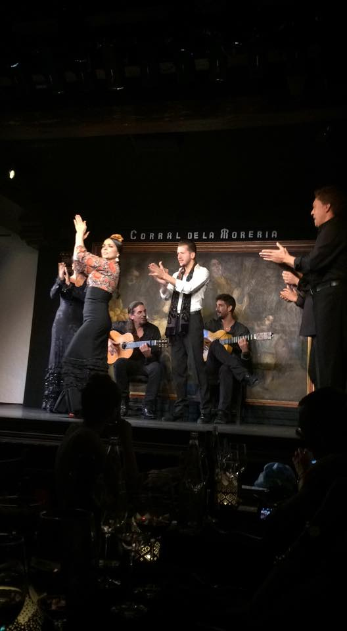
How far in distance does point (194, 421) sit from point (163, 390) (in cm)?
84

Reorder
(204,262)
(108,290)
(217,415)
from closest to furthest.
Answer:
1. (108,290)
2. (217,415)
3. (204,262)

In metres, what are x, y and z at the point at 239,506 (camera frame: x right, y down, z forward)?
(0.23, 0.67, 1.99)

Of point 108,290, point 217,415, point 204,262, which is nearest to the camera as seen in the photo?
point 108,290

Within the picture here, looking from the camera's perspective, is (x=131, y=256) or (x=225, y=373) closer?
(x=225, y=373)

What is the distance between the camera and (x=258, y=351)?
756 cm

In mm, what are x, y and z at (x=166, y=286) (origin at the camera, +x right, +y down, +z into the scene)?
(-92, -382, 7508)

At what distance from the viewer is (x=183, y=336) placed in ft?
20.2

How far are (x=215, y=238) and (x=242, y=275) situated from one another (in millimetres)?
653

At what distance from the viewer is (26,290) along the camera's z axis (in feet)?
29.5

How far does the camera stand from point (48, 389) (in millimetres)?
6914

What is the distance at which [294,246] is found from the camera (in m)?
7.57

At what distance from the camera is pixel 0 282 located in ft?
29.9

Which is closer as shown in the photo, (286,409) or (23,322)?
(286,409)

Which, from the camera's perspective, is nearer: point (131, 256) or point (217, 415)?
point (217, 415)

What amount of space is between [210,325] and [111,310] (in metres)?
1.62

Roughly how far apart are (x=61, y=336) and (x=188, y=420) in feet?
6.34

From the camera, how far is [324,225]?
439 cm

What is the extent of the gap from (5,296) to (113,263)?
4344 mm

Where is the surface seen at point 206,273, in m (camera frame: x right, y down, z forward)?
(0.37, -0.48, 6.32)

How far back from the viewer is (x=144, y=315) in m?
7.36

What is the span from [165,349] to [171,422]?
6.83ft

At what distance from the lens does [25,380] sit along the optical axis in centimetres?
828
